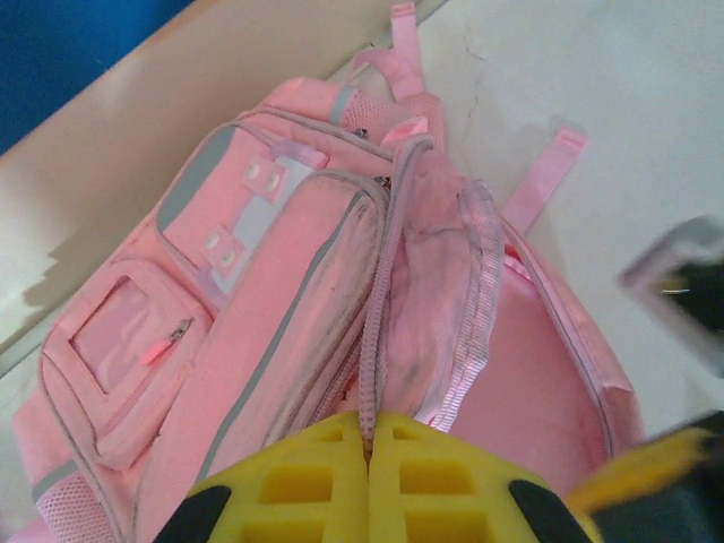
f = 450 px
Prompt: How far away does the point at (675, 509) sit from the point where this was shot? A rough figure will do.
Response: 12 cm.

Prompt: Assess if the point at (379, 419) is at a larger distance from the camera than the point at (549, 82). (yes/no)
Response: No.

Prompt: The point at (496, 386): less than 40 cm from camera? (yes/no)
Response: Yes.

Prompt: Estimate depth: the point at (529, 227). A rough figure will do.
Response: 35 cm.

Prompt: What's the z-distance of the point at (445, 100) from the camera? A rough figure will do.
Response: 42 cm.

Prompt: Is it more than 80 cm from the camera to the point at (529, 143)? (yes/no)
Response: No.

